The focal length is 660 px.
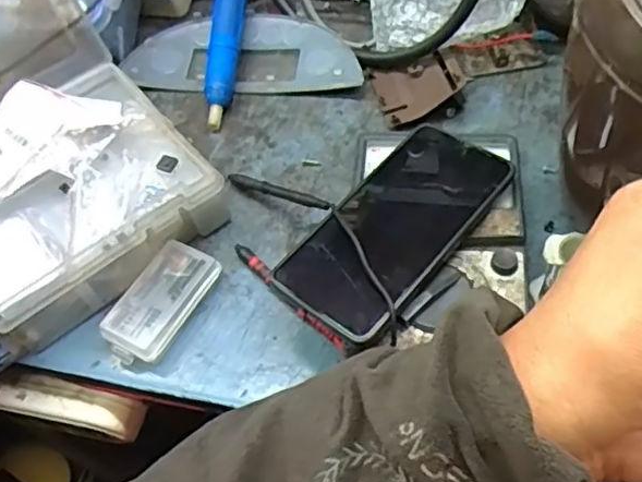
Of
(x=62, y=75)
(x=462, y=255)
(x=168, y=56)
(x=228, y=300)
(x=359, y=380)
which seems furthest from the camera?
(x=168, y=56)

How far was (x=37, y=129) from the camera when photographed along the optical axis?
0.473 meters

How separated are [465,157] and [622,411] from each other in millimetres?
257

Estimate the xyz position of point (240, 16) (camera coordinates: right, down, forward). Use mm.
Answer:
(-73, -202, 588)

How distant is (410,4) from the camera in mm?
550

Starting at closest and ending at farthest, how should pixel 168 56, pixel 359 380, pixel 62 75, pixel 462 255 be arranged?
pixel 359 380
pixel 462 255
pixel 62 75
pixel 168 56

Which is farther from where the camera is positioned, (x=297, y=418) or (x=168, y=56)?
(x=168, y=56)

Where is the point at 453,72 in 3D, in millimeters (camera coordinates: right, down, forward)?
(108, -137, 527)

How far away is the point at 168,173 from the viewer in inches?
18.67

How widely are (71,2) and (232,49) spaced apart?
0.434 ft

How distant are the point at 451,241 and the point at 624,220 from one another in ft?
0.592

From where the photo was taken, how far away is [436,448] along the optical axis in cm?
20.6

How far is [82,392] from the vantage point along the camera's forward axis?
47.2cm

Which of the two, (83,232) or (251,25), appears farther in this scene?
(251,25)

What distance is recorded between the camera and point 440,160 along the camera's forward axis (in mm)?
431

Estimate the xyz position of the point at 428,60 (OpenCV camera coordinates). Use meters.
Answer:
(0.091, -0.152, 0.544)

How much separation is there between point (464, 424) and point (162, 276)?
0.293 metres

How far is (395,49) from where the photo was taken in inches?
21.92

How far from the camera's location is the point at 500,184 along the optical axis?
418mm

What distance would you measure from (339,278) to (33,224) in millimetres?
221

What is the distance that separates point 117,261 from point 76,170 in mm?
72

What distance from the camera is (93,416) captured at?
18.33 inches
